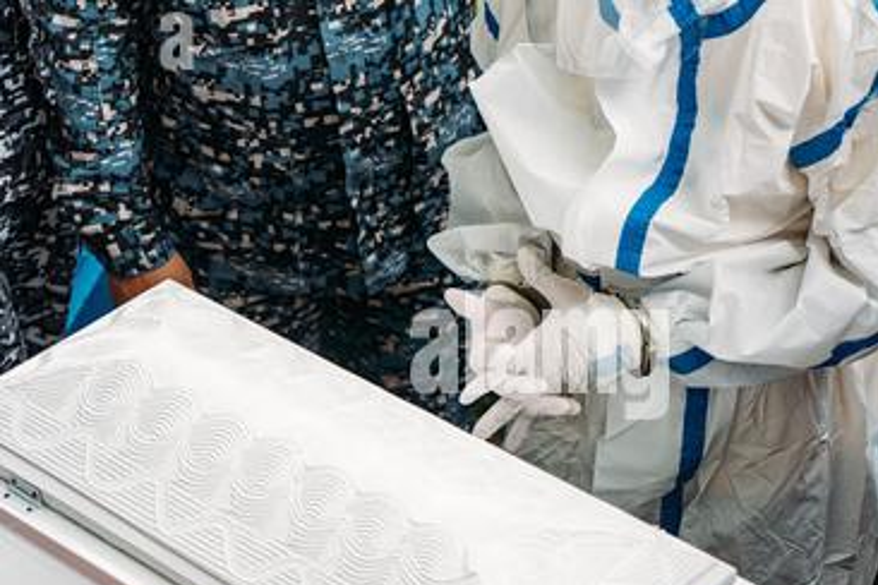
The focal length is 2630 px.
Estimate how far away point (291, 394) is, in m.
2.302
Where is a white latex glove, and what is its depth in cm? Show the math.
Pixel: (572, 339)
Endpoints: (492, 389), (624, 305)
Apparent size = sqrt((624 - 492)^2 + (389 - 305)^2) = 156 px
Physical size ≈ 15.0 cm
Distance from the camera = focal length * physical size / apparent size = 2630 * 15.0 / 156 = 252.9 cm
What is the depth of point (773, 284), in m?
2.492
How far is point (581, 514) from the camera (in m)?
2.217
